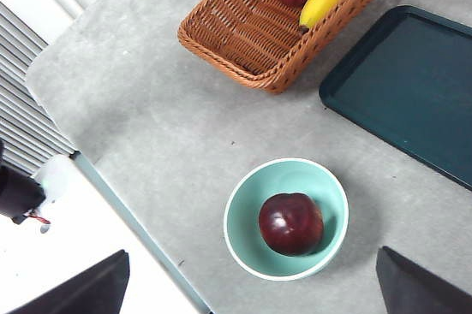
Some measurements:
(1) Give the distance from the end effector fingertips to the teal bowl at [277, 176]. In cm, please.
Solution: 27.9 cm.
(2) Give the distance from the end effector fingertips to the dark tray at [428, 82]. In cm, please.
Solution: 37.6 cm.
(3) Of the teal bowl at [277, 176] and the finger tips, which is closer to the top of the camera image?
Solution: The teal bowl at [277, 176].
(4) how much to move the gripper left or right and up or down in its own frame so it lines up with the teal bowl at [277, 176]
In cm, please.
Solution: Right: 2.5 cm, down: 8.2 cm.
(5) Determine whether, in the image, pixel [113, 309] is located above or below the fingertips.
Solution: Below.
